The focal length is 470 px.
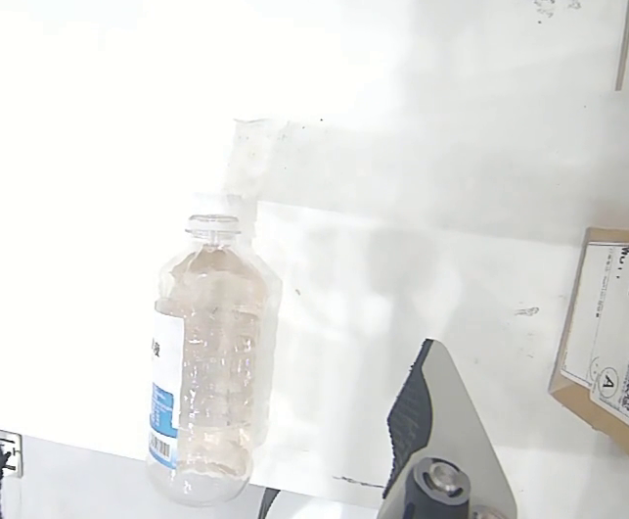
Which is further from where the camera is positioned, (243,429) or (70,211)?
(70,211)

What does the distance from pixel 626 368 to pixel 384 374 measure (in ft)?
0.384

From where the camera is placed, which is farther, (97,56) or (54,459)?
(54,459)

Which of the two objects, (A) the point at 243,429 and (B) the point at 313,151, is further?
(B) the point at 313,151

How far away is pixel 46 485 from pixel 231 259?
3.236 feet

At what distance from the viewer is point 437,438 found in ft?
0.340

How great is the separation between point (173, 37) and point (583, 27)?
0.720 ft

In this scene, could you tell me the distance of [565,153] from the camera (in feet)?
0.979

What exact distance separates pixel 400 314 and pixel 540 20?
171 millimetres

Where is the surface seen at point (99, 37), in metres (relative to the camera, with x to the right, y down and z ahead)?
(-0.128, -0.137, 0.278)

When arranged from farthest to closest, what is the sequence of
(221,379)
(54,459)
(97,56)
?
(54,459) → (97,56) → (221,379)

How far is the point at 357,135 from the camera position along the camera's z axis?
0.292 metres

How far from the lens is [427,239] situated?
30.0 centimetres

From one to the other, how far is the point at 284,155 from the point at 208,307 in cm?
11.4

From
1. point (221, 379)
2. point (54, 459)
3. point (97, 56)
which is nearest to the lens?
point (221, 379)

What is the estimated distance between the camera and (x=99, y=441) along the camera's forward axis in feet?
0.992

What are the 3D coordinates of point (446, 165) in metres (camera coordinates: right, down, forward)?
(0.071, -0.051, 0.296)

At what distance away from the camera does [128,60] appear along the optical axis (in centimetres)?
28.0

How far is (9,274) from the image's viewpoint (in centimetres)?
28.8

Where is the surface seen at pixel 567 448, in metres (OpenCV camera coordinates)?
(0.153, 0.116, 0.315)

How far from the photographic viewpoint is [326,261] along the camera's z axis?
299 millimetres

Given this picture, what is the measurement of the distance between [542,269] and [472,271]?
1.45 inches

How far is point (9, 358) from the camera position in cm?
29.3
